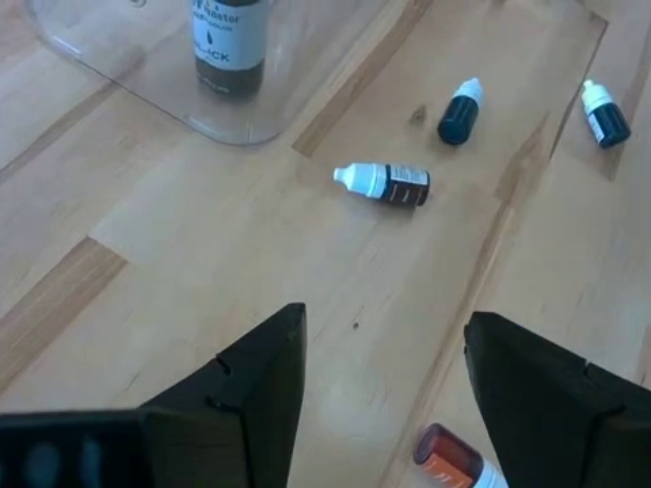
### Which is closer to the camera if you compare the point at (233, 77) and the point at (491, 37)?
The point at (233, 77).

### Checking: how far is the point at (349, 134) from the point at (491, 37)? No need to be exact.
15cm.

### I'd like the distance from the camera to the point at (475, 216). No need to be exact.
24cm.

### So how far away from us is the point at (213, 326) in this picture? No need to be exact.
19cm.

### Give an estimate of the distance between the point at (92, 83) and the point at (475, 216). No need to be exact.
21cm.

### Depth reading at the point at (349, 134)? No need to be exact.
25cm.

### What's the length of the vector from the point at (456, 395) to the point at (213, 326)? No need to be exact.
12cm.

